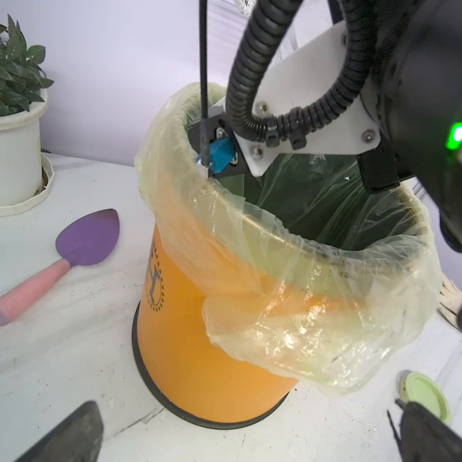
Prompt: How much approach distance remains between the fingertips and the pink handle near x=11, y=304?
Response: 19.1 centimeters

Prompt: Are my fingertips within 30 centimeters of the purple trowel near x=88, y=240?
Response: no

Prompt: Tell me the sideways distance I'd have to cover to line up with the pink handle near x=11, y=304.
Response: 25.6 centimeters left

